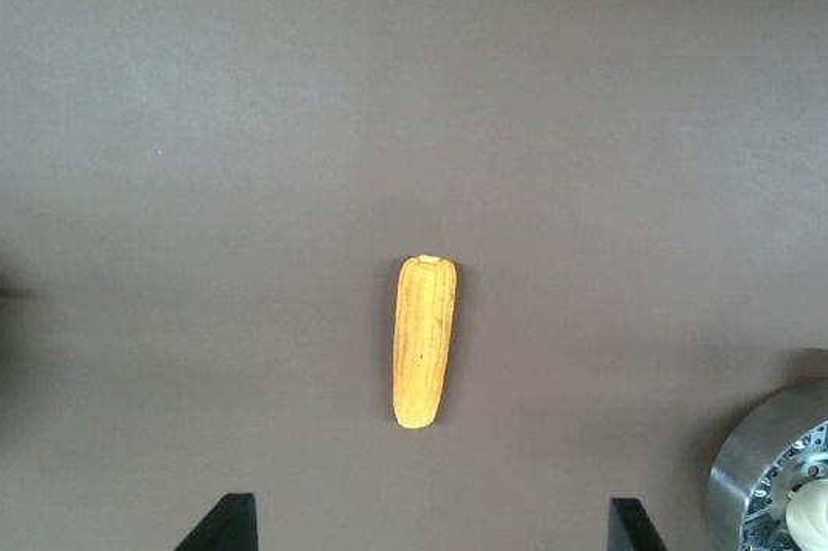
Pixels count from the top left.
For alignment with the steamer pot at (754,461), would you move the gripper left or right? Tell me briefly.
Answer: I'm going with right.
Please tell me the depth of the steamer pot at (754,461) as seen from the camera. Tell me briefly.
Answer: 52.5 cm.
